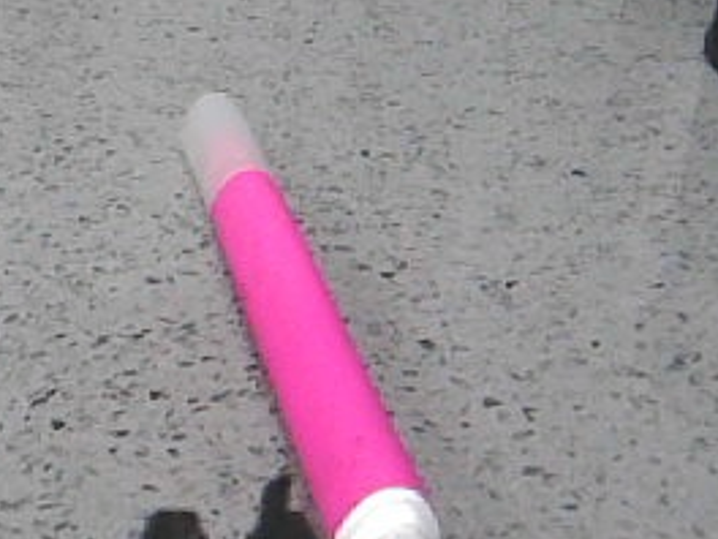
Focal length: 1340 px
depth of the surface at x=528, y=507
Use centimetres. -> about 20.8 cm
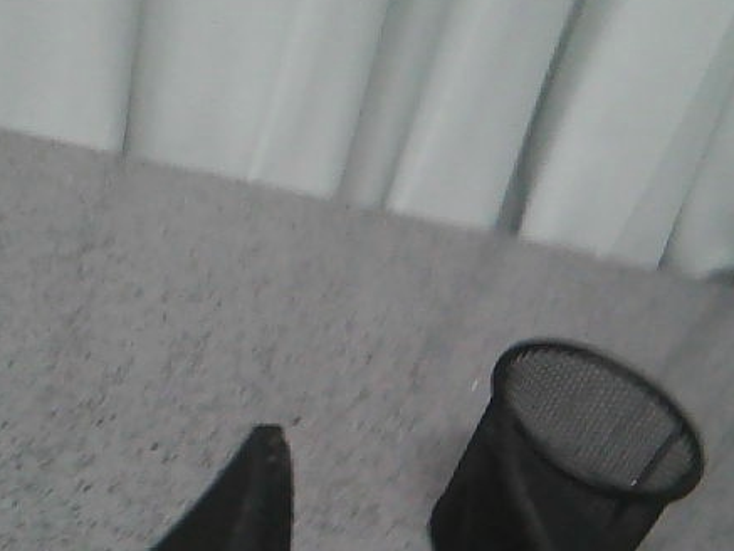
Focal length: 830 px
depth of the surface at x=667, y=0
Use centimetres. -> about 56.1 cm
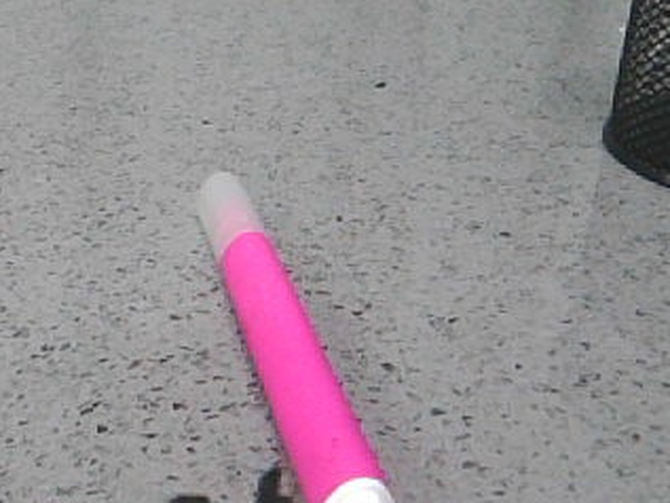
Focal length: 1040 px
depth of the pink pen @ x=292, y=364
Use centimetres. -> about 21.4 cm
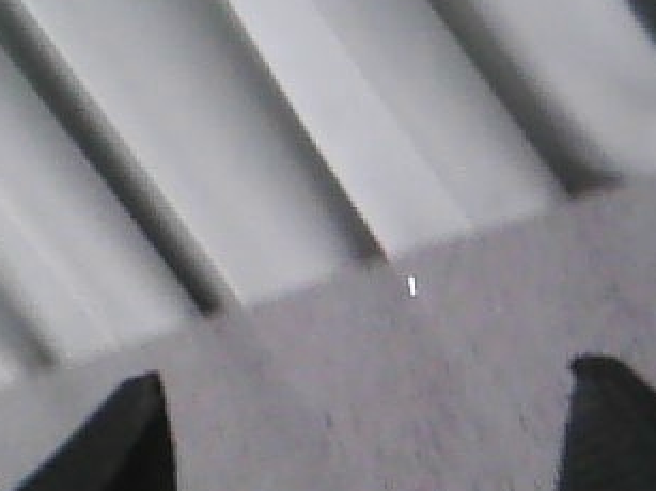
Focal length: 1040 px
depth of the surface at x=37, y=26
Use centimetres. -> about 69.5 cm
